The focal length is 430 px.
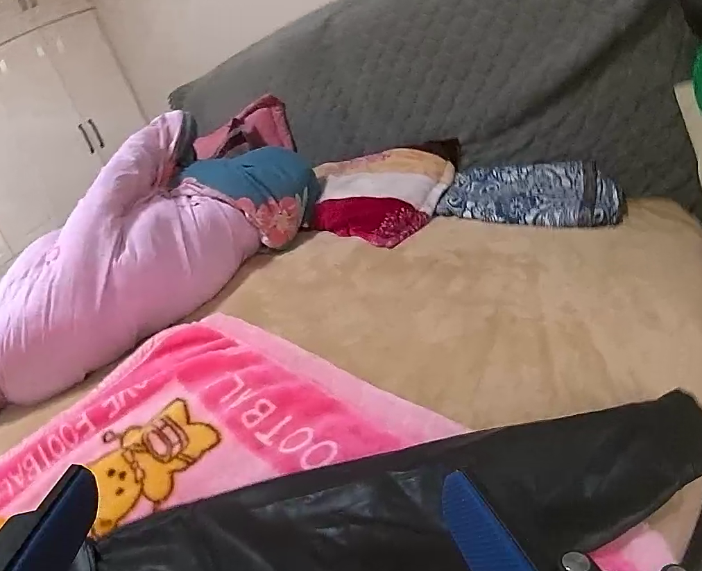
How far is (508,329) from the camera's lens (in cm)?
51.6

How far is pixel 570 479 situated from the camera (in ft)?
0.882

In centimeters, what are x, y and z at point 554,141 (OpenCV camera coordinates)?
(46.4, -33.2, 84.2)

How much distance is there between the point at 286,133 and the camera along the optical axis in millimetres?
1428

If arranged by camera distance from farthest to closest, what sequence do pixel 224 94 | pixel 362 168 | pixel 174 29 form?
pixel 174 29 → pixel 224 94 → pixel 362 168

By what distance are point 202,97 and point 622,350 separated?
1.884 meters

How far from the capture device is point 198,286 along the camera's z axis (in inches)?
34.53

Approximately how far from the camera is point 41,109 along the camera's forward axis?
2.009 meters

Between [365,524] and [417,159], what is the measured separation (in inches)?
35.84

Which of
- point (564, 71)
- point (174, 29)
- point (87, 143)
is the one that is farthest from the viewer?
point (87, 143)

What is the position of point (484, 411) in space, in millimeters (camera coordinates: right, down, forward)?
(140, 122, 408)

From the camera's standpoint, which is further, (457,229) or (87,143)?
(87,143)

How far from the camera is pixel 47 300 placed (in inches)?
26.06

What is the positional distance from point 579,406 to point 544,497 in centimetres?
14.1

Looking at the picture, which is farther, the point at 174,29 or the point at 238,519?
the point at 174,29

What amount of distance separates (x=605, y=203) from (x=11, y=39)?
10.280ft

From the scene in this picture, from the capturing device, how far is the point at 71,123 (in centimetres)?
216.7

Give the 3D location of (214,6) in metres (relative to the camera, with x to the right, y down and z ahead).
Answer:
(-0.541, -1.329, 1.605)

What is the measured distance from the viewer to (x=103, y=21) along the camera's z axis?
2160 millimetres

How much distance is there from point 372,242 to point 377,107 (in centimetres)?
50.6

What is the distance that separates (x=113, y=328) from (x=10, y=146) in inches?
85.94

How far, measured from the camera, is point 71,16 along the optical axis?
2.014m

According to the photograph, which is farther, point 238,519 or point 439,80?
point 439,80
